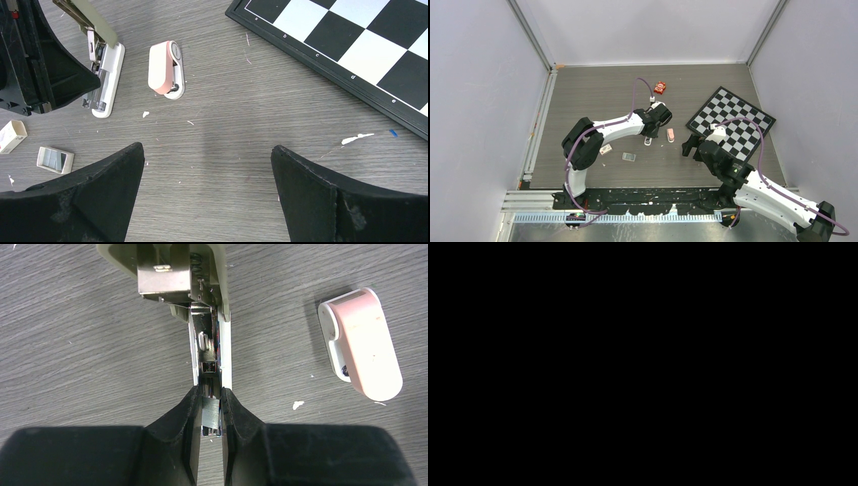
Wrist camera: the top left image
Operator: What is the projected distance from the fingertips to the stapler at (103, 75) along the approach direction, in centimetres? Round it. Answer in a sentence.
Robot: The along-axis distance from the fingertips to the stapler at (103, 75) works out to 15 centimetres.
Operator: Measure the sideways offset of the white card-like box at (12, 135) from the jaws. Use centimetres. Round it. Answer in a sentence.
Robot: Compared with the fingertips, the white card-like box at (12, 135) sits off to the side by 31 centimetres left.
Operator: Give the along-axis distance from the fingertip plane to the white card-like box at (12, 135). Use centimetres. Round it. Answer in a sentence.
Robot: Depth-wise, along the approach, the white card-like box at (12, 135) lies in front of the fingers by 12 centimetres.
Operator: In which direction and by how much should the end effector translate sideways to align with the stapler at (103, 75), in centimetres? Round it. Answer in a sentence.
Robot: The arm's lateral step to align the jaws with the stapler at (103, 75) is 14 centimetres left.
